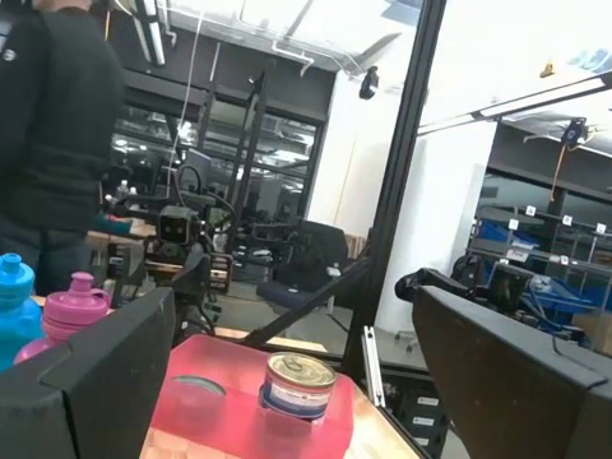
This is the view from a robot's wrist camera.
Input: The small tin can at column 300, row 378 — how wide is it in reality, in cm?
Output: 7.6 cm
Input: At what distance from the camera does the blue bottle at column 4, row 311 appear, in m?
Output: 0.411 m
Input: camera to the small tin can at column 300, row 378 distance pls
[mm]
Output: 480 mm
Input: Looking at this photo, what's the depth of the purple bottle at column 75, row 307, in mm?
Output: 315 mm
